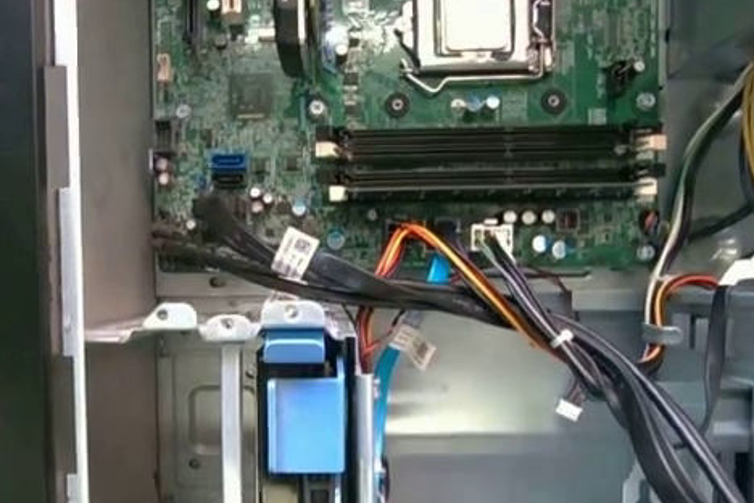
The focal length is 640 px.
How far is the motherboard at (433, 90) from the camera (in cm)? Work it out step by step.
Real size ≈ 24.2 cm
Opposite edges: (155, 90), (658, 90)
Size in pixels = 658 − 155 = 503 px
Distance = focal length × real size / size in pixels = 640 × 24.2 / 503 = 30.8 cm
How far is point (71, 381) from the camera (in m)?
0.169
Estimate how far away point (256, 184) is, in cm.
31.3
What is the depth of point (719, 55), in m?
0.281
